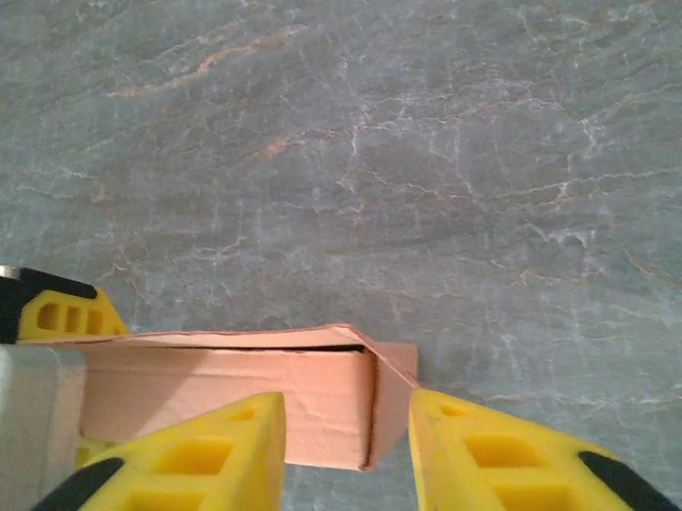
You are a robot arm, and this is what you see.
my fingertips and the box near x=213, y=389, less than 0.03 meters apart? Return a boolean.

False

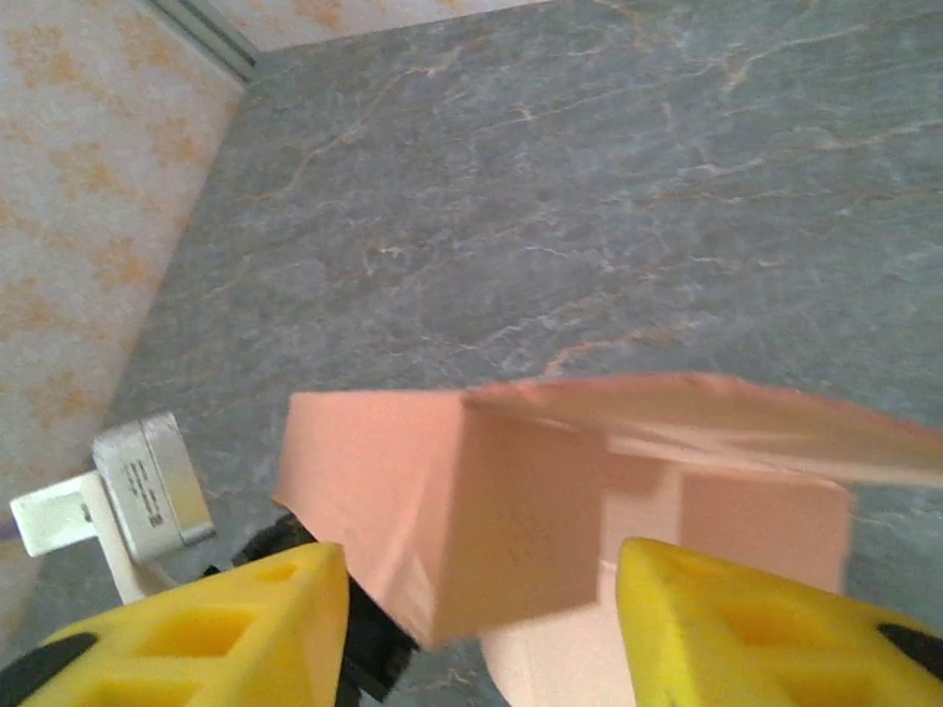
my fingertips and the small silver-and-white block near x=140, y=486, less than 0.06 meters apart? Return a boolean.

False

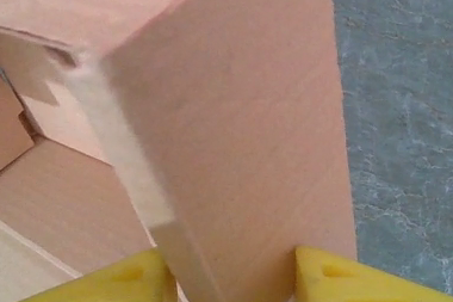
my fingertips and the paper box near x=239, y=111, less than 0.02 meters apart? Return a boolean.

False

